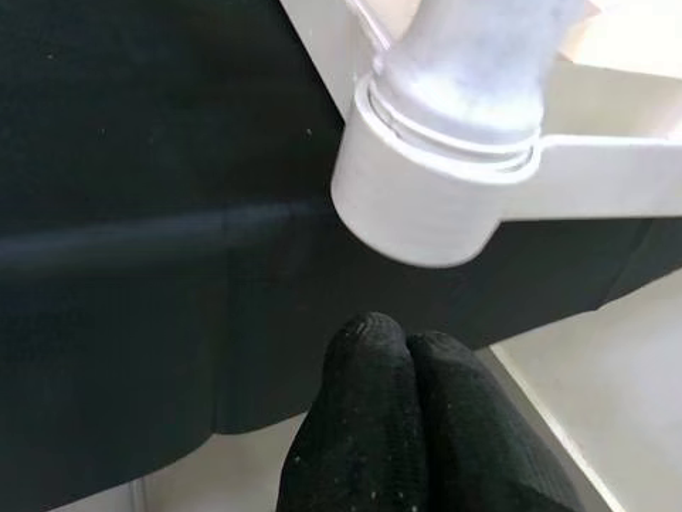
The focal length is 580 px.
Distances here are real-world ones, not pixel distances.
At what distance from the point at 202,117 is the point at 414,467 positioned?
176mm

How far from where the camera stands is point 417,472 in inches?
2.41

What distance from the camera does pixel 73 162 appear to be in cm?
18.2

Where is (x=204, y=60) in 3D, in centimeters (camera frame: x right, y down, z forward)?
(-5.5, -7.9, 23.6)

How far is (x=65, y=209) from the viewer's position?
169mm

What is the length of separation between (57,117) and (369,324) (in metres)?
0.153

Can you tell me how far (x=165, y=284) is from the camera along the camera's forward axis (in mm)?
184

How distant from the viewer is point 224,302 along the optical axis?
0.202 m

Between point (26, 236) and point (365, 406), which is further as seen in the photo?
point (26, 236)

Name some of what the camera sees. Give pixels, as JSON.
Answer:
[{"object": "socket", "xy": [435, 202]}]

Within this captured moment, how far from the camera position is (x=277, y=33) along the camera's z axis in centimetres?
26.3

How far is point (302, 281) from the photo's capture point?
0.209 m

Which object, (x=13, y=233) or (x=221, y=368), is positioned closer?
(x=13, y=233)

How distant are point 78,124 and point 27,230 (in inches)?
1.94

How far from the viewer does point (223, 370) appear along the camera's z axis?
23.1 centimetres

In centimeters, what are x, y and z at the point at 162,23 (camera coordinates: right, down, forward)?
(-7.5, -9.8, 24.6)

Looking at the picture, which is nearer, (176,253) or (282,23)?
(176,253)

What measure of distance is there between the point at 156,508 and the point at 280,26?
765mm
